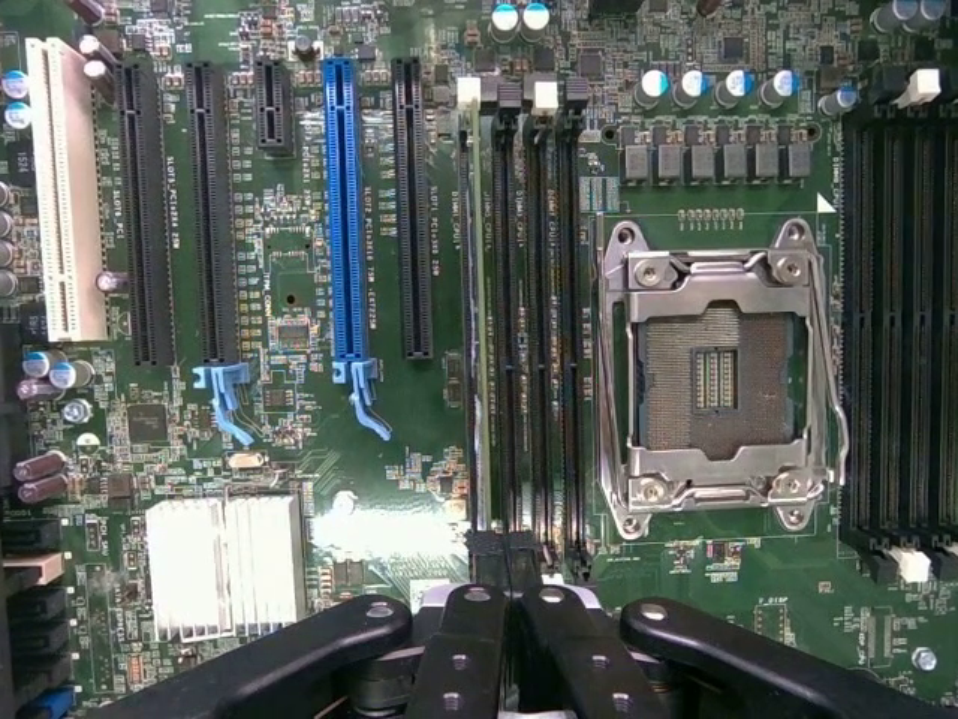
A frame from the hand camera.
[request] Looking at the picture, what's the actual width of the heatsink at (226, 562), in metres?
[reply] 0.045 m
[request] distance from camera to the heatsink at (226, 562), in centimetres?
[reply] 18.2 cm
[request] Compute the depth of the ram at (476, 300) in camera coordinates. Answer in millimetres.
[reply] 187 mm
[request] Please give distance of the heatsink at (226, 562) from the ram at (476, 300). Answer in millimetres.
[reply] 113 mm
